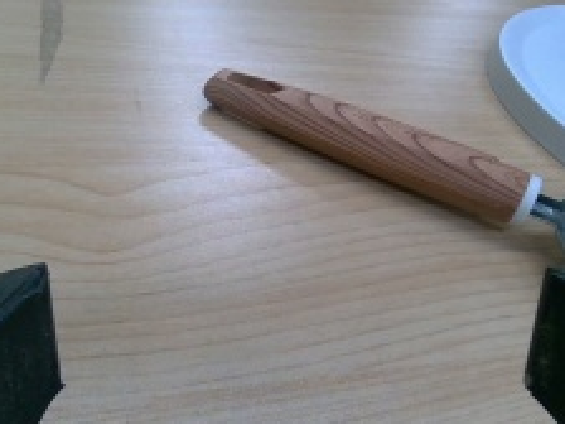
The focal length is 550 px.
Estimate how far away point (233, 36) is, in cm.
25.4
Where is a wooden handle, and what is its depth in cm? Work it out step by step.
Position in the image: (432, 165)
Edges: (209, 80), (529, 203)
Size in the image = √((529 - 209)² + (203 - 80)²) = 343 px
Real size ≈ 12.0 cm
Distance from the camera = focal length · real size / size in the image = 550 · 12.0 / 343 = 19.2 cm
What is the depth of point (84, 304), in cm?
14.4
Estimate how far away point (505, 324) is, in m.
0.161
